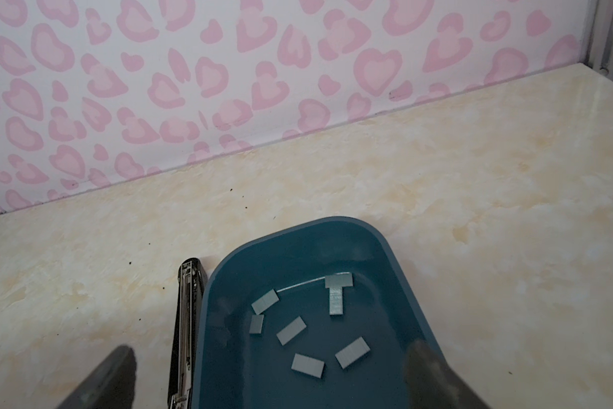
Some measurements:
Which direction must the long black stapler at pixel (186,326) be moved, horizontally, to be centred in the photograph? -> right
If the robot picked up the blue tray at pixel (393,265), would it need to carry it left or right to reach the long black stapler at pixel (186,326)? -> left
